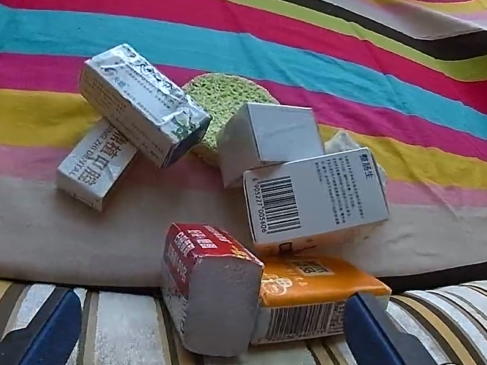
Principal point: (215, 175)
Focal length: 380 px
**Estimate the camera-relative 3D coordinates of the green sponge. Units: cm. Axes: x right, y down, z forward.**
(0.8, -6.6, 25.1)

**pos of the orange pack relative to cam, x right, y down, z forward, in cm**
(3.9, 4.4, 15.2)

